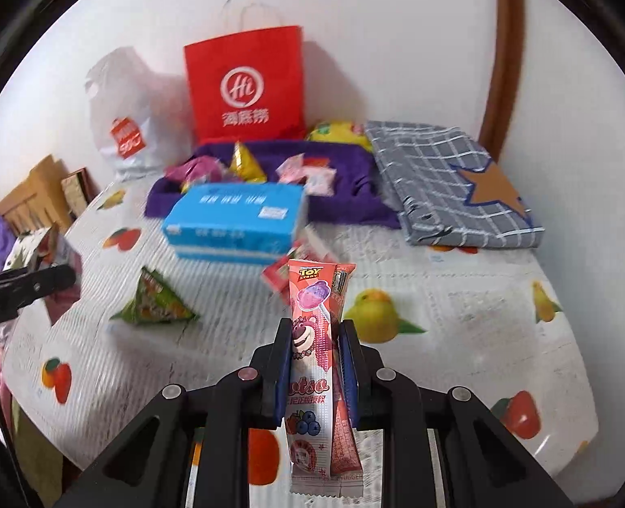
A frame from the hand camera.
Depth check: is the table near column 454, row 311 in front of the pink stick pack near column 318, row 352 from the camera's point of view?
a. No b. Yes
a.
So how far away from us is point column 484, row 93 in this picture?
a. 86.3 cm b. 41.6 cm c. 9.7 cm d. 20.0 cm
b.
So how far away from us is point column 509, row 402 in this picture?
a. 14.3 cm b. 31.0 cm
a.
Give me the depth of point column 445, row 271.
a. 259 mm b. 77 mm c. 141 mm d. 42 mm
a.
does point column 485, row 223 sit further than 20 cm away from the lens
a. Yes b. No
a.
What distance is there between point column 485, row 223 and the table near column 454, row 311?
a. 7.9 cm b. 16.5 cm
b.
